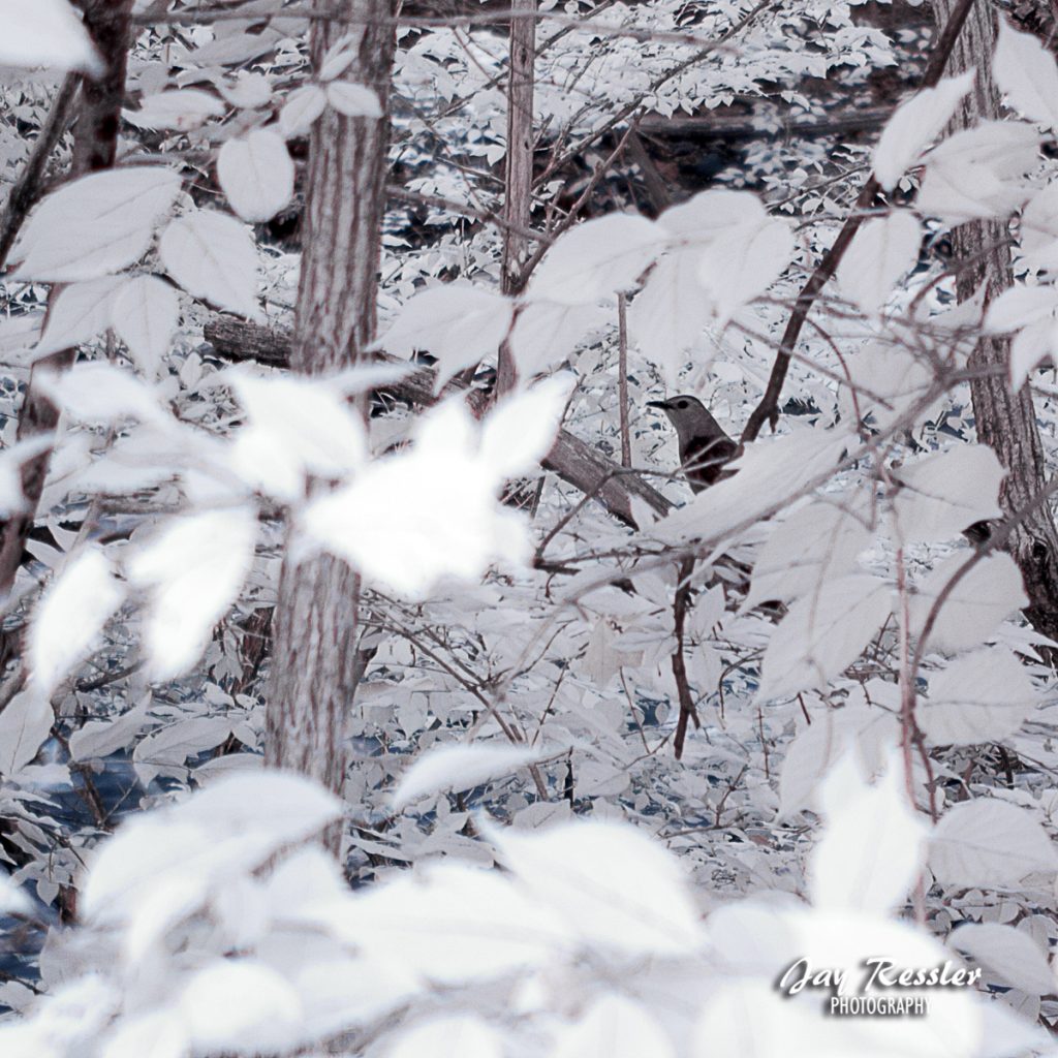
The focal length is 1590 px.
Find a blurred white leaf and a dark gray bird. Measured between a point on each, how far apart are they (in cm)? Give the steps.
Blurred white leaf: at (423, 510), depth ≈ 66.7 cm
Dark gray bird: at (698, 440), depth ≈ 160.2 cm
Difference in the image plane ≈ 23.0 cm
Depth difference = 160.2 - 66.7 = 93.5 cm
Straight-line distance = √(difference in the image plane² + depth difference²) = √(23.0² + 93.5²) = 96.3 cm
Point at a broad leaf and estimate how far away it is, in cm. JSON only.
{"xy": [94, 225], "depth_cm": 74.1}
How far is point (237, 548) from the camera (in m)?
0.685
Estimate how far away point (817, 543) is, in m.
0.780
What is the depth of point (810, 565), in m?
0.780
